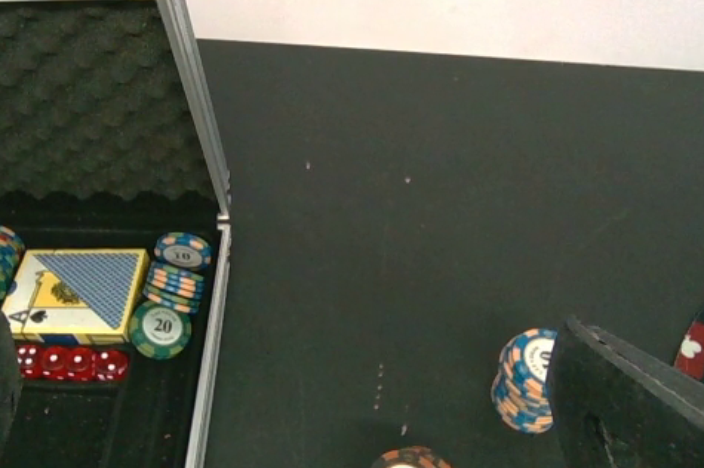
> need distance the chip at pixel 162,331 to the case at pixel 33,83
Around 0.173 metres.
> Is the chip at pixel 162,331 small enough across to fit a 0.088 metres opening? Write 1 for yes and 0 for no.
1
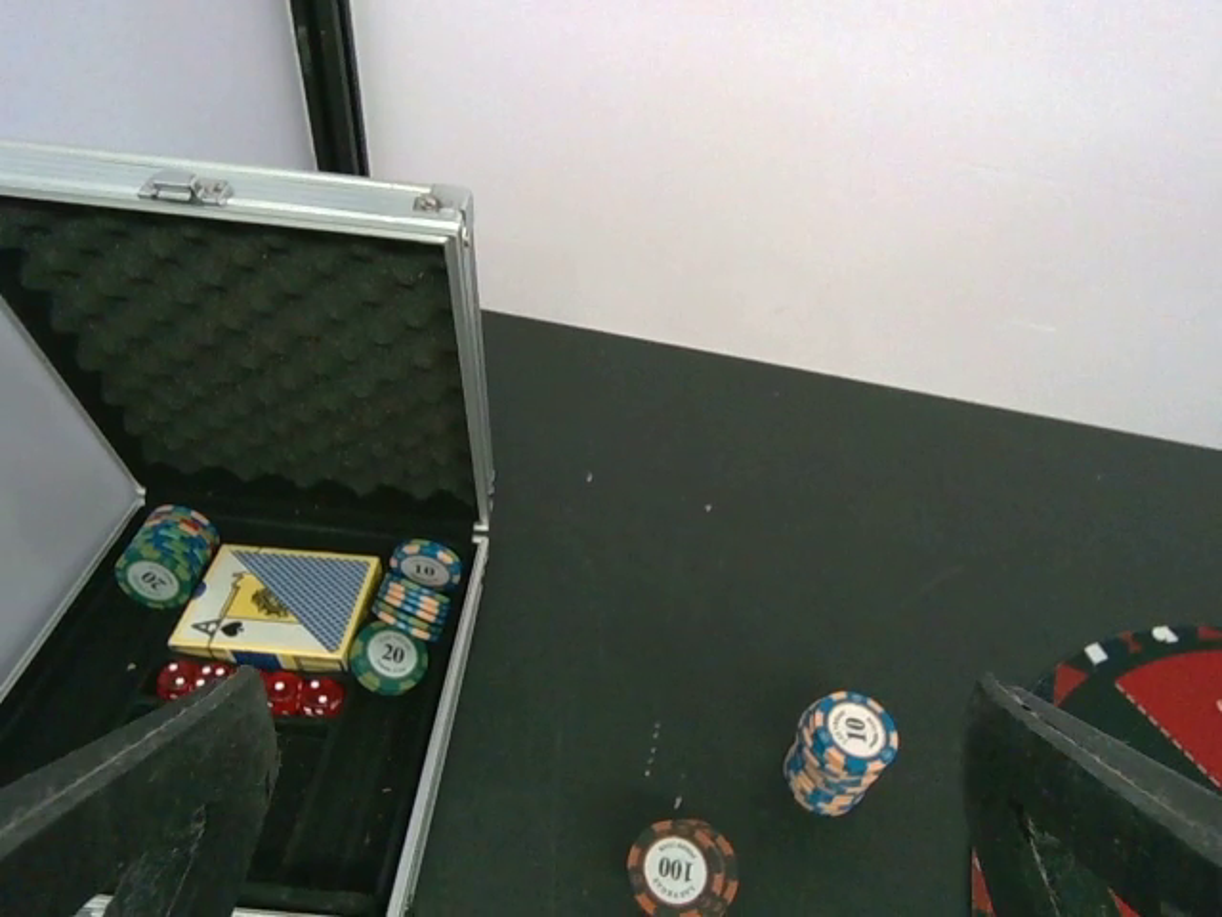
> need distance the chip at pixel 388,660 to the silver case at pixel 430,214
Around 0.224 metres.
